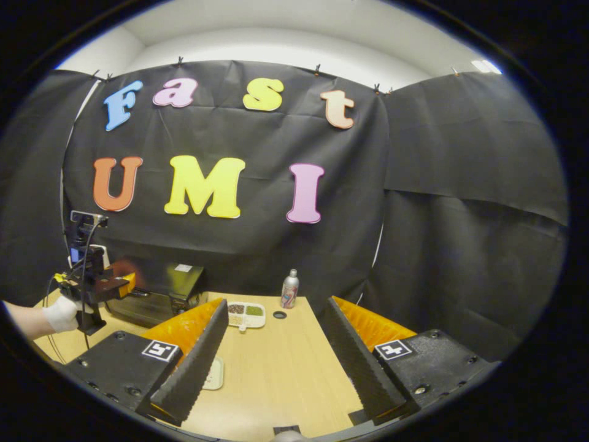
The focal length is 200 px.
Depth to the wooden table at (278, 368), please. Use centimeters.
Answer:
That's 40.2 cm.
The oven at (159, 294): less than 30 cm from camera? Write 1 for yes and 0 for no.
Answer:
0
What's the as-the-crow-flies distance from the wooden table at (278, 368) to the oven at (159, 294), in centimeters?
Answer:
The distance is about 41.1 cm.
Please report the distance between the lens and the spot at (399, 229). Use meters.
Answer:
I'd say 0.892 m.
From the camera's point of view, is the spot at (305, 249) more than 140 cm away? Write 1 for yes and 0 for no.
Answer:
0
